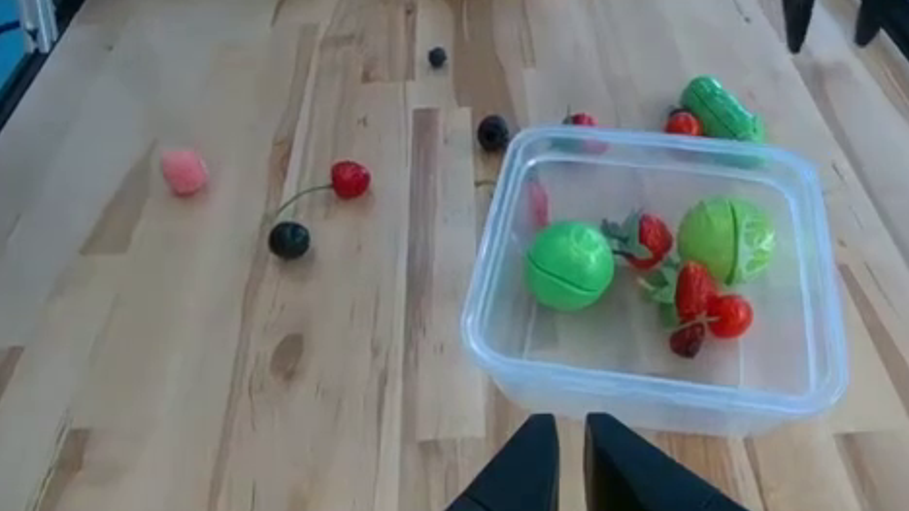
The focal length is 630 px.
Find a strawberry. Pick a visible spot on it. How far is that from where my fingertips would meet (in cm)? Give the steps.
Where the fingertips would meet: at (567, 442), depth ≈ 10.9 cm
Strawberry: at (641, 236), depth ≈ 38.5 cm
Forward = object depth - fingertip depth = 38.5 - 10.9 = 27.6 cm
Right of the fingertips ≈ 7.2 cm
Down from the fingertips ≈ -7.8 cm
Distance = √(forward² + right² + down²) = √(27.6² + 7.2² + (-7.8)²) = 29.6 cm
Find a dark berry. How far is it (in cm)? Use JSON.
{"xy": [292, 236], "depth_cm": 39.6}
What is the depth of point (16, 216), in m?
0.425
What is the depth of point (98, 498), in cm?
31.2
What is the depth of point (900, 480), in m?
0.317
